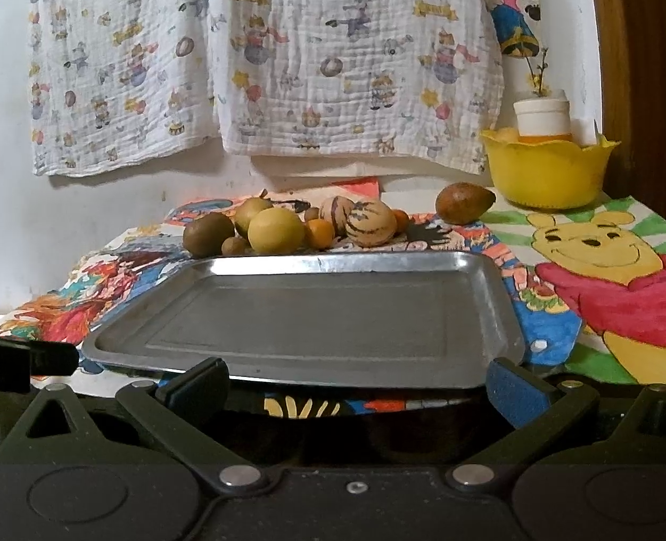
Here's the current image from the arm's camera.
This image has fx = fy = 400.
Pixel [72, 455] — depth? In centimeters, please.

Its depth is about 5.3 cm.

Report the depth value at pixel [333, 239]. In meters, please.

0.472 m, roughly.

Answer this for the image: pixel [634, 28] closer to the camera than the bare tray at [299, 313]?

no

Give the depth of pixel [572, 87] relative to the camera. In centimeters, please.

The depth is 54.9 cm.

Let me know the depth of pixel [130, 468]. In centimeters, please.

Estimated at 5.3 cm.

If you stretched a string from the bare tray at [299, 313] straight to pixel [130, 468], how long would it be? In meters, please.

My estimate is 0.257 m.

